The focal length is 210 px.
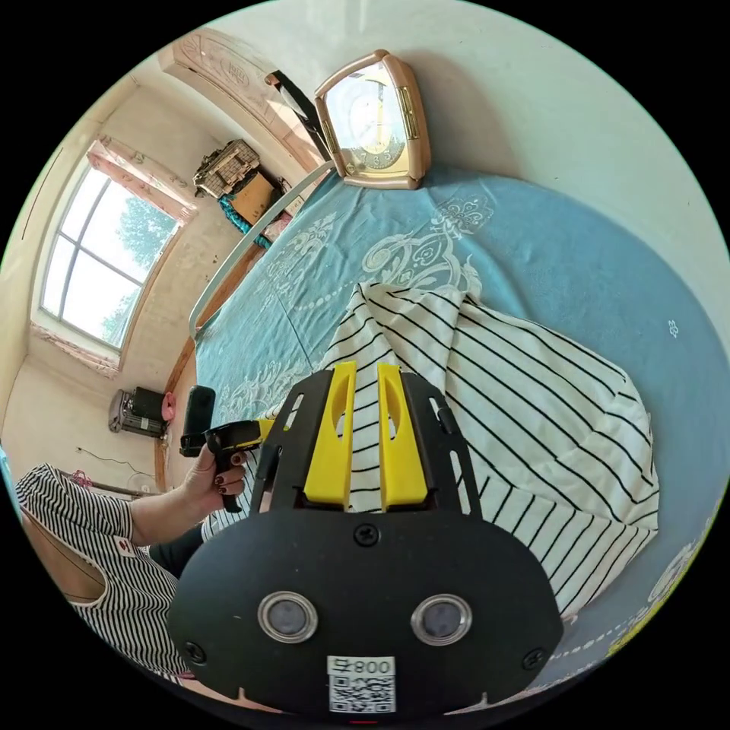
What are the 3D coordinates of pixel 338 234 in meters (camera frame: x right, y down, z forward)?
(-0.086, -0.435, 0.601)

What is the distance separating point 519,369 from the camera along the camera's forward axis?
0.251 meters

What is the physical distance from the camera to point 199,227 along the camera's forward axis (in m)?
2.268

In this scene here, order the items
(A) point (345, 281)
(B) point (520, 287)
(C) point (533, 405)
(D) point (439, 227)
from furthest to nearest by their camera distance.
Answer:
1. (A) point (345, 281)
2. (D) point (439, 227)
3. (B) point (520, 287)
4. (C) point (533, 405)

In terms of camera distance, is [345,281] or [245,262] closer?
[345,281]

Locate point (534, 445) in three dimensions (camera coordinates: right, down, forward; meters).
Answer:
(0.222, 0.098, 0.215)

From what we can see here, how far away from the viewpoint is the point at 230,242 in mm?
2746

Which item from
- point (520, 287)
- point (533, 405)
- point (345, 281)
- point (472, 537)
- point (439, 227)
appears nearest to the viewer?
point (472, 537)

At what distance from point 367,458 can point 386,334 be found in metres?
0.214

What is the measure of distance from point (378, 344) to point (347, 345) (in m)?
0.069

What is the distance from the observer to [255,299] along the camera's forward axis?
29.40 inches

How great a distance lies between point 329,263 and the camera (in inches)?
22.44

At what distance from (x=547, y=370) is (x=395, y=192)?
2.202 ft

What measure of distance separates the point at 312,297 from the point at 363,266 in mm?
165

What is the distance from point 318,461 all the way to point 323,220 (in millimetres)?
882

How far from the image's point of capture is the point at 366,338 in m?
0.388

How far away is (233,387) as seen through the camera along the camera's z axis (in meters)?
0.622

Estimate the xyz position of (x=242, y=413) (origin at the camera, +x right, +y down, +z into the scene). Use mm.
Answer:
(-361, 126, 553)

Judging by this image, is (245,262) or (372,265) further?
(245,262)

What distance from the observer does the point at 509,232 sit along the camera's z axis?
31.5cm

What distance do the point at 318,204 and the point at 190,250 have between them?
331.4cm

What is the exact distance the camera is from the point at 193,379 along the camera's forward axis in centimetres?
299.3

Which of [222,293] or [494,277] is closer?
[494,277]
